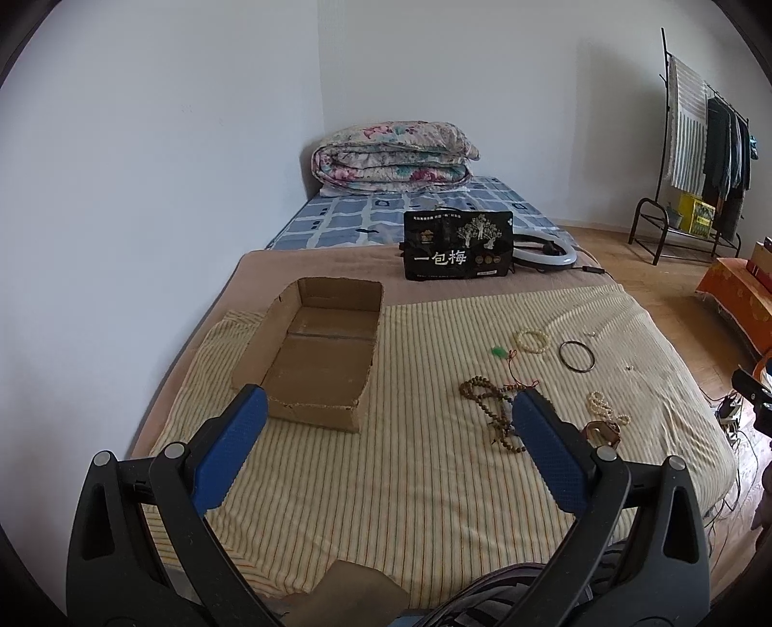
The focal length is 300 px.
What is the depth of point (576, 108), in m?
1.31
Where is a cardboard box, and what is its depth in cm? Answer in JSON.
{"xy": [309, 353], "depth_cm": 44.9}
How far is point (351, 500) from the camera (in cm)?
27.0
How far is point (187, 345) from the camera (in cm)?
49.3
